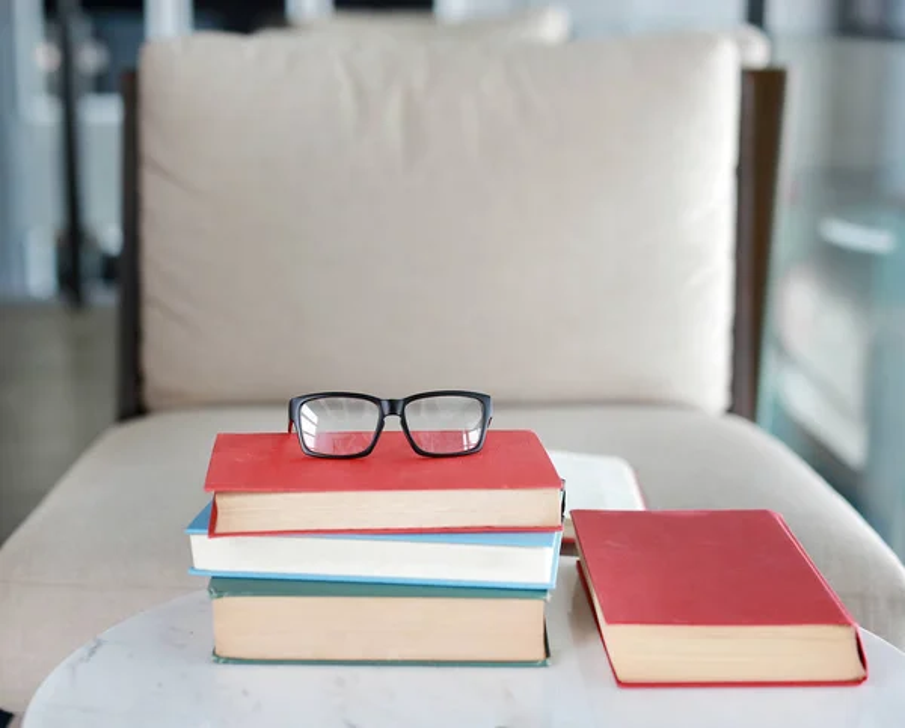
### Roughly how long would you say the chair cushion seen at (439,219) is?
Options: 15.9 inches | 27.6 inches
27.6 inches

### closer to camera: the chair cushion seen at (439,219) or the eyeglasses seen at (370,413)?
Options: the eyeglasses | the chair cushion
the eyeglasses

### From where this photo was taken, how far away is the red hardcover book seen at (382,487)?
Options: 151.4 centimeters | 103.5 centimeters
103.5 centimeters

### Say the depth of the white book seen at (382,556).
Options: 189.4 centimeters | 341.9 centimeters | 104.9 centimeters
104.9 centimeters

